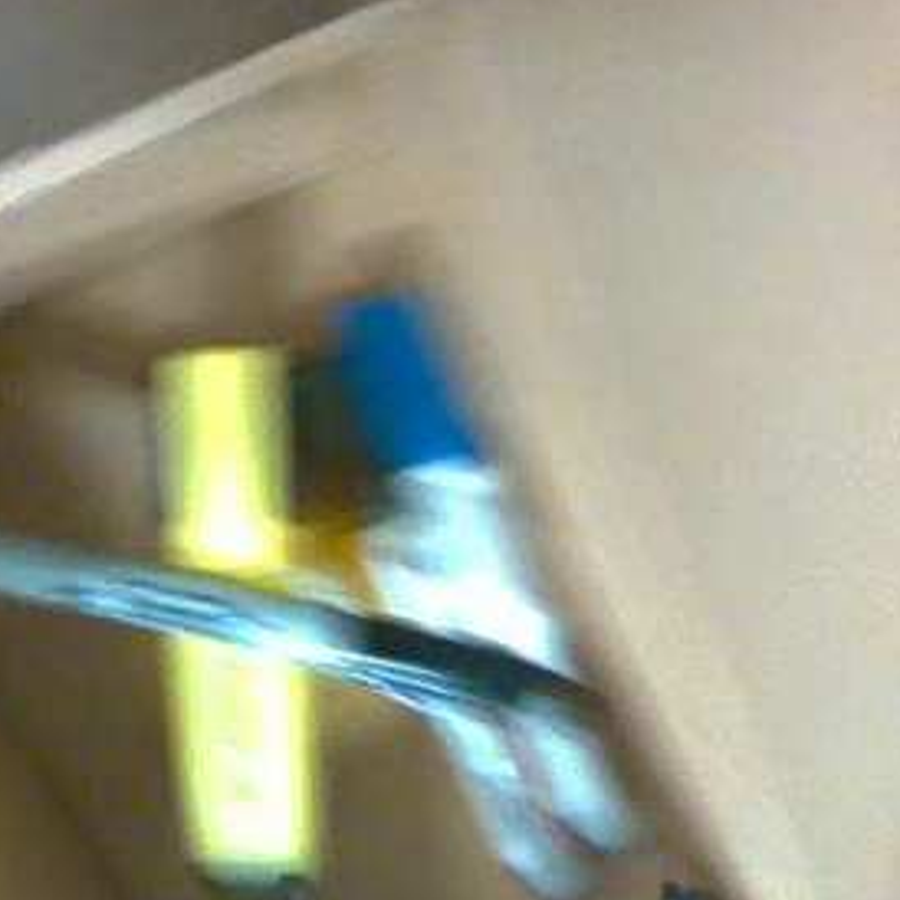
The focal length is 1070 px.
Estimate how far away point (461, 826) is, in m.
0.280
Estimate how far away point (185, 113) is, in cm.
14.1
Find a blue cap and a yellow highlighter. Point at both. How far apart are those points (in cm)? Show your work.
Blue cap: at (392, 359), depth ≈ 25.0 cm
Yellow highlighter: at (241, 694), depth ≈ 23.1 cm
Offset in the image plane ≈ 8.2 cm
Depth offset = 25.0 − 23.1 = 1.9 cm
Distance = √(offset in the image plane² + depth offset²) = √(8.2² + 1.9²) = 8.4 cm
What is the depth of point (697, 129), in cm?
24.6
